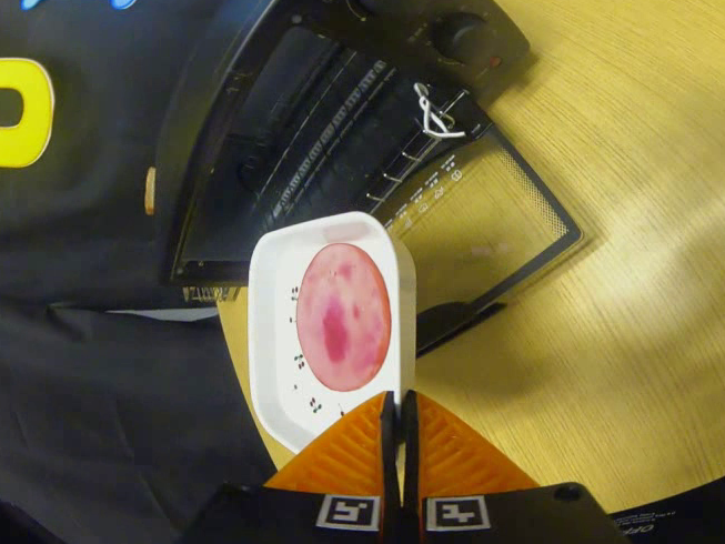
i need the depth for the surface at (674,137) About 13.7 centimeters.
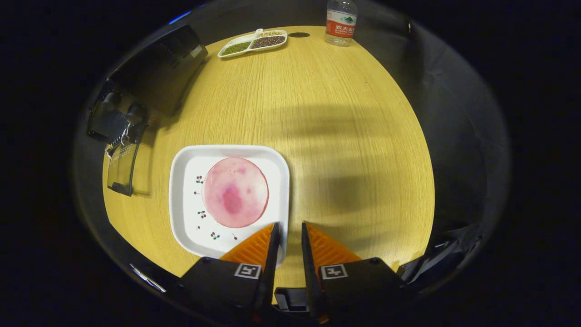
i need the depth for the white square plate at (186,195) About 14.7 centimeters.
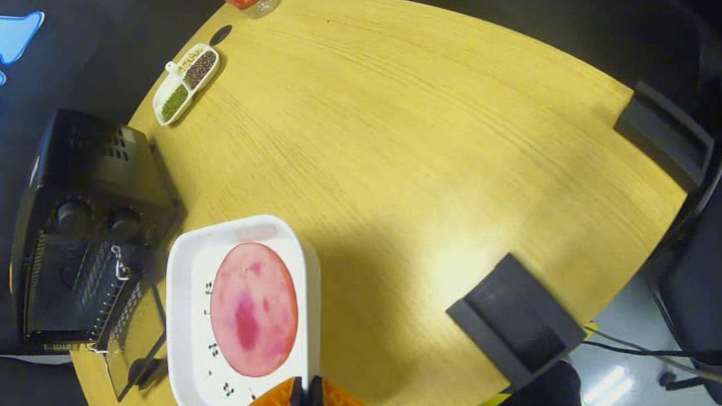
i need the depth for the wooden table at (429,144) About 23.4 centimeters.
